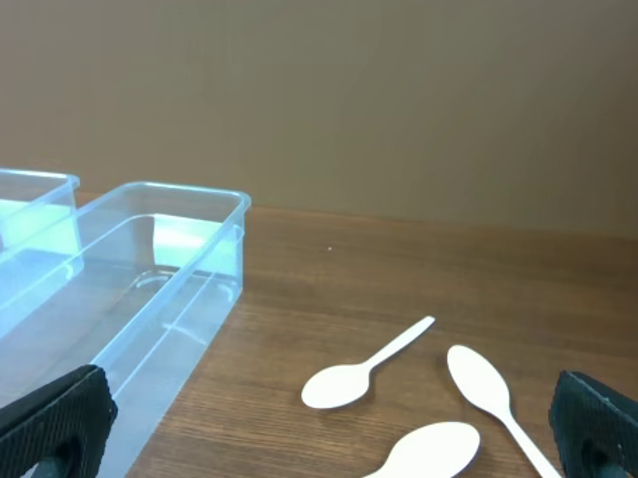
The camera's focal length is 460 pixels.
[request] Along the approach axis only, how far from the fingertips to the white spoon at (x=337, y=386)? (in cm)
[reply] Roughly 18.6cm.
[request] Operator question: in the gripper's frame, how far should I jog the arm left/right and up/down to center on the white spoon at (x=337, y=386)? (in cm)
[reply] You'd move 0.3cm to the right and 17.9cm down.
